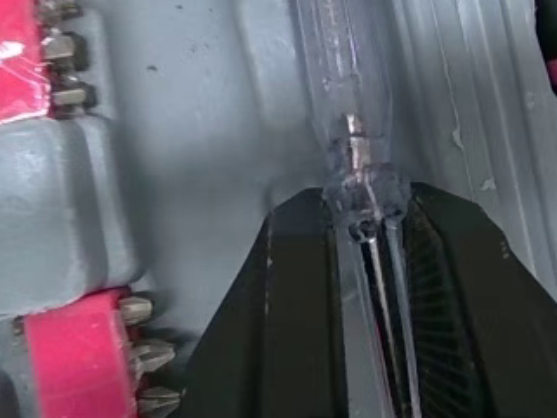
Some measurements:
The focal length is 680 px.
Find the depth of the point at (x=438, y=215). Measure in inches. 3.5
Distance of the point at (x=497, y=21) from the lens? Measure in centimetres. 10.6
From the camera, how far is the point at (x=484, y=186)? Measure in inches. 4.2
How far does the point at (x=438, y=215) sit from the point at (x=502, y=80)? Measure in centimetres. 3.2
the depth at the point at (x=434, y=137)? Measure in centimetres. 10.9
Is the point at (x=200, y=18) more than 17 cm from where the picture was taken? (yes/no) no
